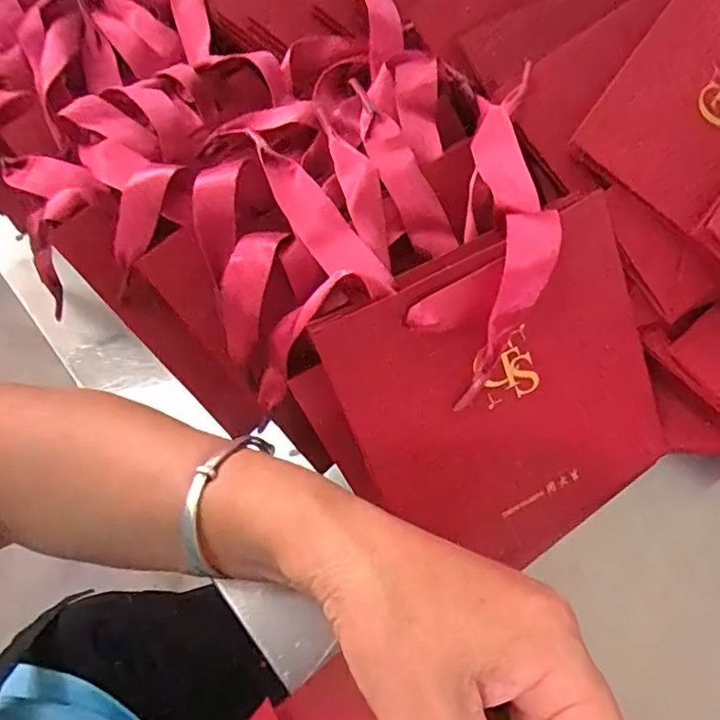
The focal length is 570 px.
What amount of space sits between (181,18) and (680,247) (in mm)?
317

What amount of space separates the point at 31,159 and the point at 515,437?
0.295m

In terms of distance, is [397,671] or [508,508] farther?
[508,508]

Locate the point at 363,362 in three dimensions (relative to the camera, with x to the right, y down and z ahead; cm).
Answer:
(0.1, 0.1, 22.8)

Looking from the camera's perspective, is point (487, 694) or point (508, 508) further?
point (508, 508)

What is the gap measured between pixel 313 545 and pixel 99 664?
1.125 feet

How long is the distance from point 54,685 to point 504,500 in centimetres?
36.4

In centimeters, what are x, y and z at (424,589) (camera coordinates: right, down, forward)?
(2.0, 7.2, 17.9)

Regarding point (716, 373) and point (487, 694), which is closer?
point (487, 694)

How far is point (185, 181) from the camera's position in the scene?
10.25 inches

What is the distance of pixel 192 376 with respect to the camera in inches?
12.04

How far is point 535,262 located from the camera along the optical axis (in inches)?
8.70

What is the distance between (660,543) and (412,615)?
21.9 centimetres

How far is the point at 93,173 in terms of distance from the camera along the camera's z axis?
28.3 centimetres

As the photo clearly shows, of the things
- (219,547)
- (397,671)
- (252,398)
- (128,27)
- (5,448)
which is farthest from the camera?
(128,27)

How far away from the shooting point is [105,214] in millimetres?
279

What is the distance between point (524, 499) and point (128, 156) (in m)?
0.249

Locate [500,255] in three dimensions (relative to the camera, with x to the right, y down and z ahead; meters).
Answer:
(0.054, -0.040, 0.219)

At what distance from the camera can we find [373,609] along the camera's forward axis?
0.590 feet

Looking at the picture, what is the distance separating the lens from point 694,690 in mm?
305

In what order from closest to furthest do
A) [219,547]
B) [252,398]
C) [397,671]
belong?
[397,671], [219,547], [252,398]

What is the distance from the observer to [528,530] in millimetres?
267

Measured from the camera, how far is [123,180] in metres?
0.274
